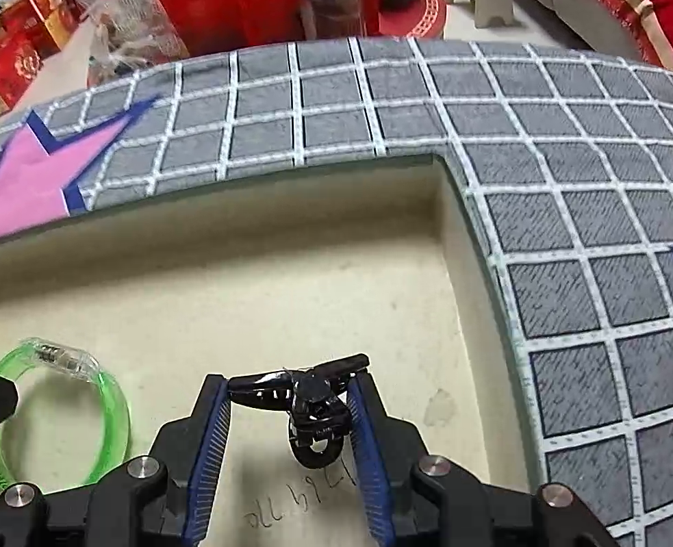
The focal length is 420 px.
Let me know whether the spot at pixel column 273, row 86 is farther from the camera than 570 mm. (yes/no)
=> No
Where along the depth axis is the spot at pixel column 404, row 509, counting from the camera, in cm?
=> I'd say 7 cm.
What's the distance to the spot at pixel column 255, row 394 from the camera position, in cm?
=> Close to 12 cm.
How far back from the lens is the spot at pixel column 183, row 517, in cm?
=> About 6 cm from the camera.
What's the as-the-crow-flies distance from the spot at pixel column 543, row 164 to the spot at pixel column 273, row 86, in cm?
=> Around 17 cm, point to point.
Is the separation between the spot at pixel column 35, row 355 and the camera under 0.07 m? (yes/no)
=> No
